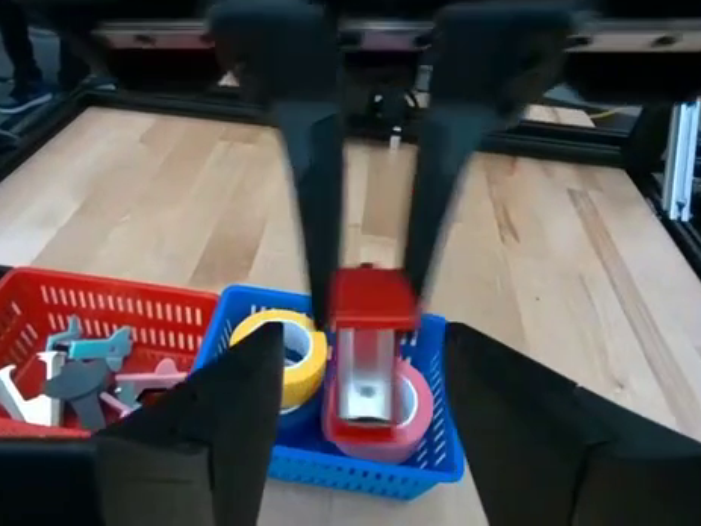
sideways alignment to the pink tape roll seen at (414, 411)	right 4 centimetres
the basket seen at (309, 463) offset from fingertips	left 1 centimetre; down 13 centimetres; forward 11 centimetres
camera-to-yellow tape roll seen at (306, 344) distance	32 centimetres
the yellow tape roll seen at (306, 344) side relative to gripper (left/right)	left
the pink tape roll seen at (414, 411) height off gripper centerline, wrist view	down 12 centimetres
